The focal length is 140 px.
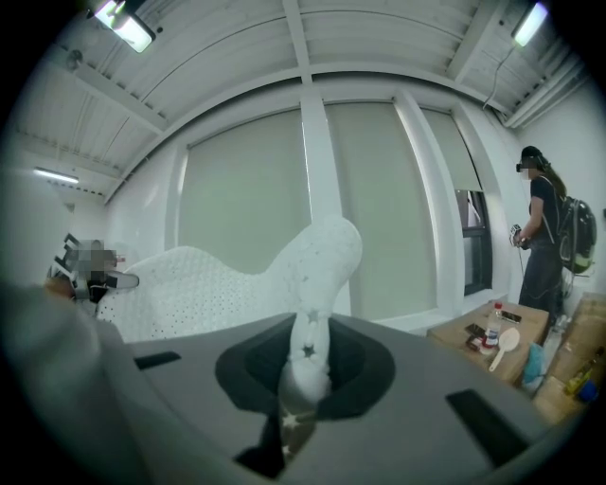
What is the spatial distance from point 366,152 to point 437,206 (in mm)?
735

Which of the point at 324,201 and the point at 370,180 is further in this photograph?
the point at 370,180

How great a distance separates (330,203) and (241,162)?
99.3cm

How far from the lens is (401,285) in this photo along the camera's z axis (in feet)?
3.204

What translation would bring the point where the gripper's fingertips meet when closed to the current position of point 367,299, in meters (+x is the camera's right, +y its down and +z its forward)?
(0.466, 0.397, 0.899)

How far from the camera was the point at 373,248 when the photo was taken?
1.024 metres

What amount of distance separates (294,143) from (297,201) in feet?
1.890

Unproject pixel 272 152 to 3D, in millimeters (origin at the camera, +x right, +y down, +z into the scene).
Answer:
(-334, -830, 1176)

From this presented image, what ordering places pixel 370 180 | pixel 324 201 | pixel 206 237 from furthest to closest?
pixel 206 237 > pixel 370 180 > pixel 324 201

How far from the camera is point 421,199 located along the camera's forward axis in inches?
38.89

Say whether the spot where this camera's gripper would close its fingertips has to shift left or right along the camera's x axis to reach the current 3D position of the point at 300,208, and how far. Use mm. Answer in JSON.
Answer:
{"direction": "left", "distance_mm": 53}

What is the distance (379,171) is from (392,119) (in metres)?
0.697

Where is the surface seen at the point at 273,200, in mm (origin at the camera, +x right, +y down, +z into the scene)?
(-292, -342, 1143)

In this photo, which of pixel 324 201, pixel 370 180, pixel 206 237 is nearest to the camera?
pixel 324 201

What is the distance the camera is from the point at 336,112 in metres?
1.123

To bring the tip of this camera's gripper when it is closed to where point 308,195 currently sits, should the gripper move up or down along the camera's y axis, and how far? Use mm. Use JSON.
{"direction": "up", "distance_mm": 418}

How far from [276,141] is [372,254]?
1318 mm

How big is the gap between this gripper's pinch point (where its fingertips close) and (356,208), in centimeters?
106.7

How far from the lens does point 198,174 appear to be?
1300mm

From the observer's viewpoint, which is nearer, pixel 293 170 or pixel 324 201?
pixel 324 201

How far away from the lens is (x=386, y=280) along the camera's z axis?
3.268 feet

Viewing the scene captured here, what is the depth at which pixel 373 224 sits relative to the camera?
1.034 meters

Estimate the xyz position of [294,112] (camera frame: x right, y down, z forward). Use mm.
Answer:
(-138, -1342, 1177)

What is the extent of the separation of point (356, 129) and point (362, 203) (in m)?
0.748

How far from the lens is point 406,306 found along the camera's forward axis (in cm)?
96.0

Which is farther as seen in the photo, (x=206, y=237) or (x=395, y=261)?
(x=206, y=237)

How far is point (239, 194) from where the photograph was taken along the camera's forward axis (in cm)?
119.5
